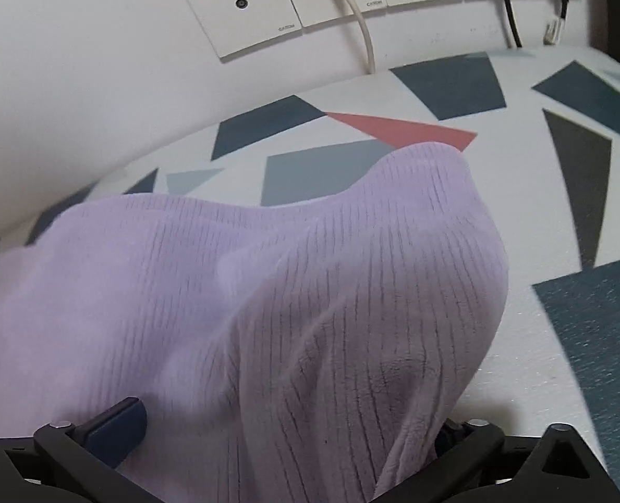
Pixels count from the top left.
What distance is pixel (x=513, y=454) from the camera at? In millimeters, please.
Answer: Roughly 76 mm
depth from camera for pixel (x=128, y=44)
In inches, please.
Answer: Roughly 11.6 in
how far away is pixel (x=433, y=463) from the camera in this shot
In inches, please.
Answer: Roughly 2.7 in
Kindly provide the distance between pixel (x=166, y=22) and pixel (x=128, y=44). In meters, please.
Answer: Roughly 0.041 m
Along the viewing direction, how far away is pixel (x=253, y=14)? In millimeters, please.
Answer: Roughly 302 mm
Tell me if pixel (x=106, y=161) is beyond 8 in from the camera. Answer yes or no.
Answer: Yes
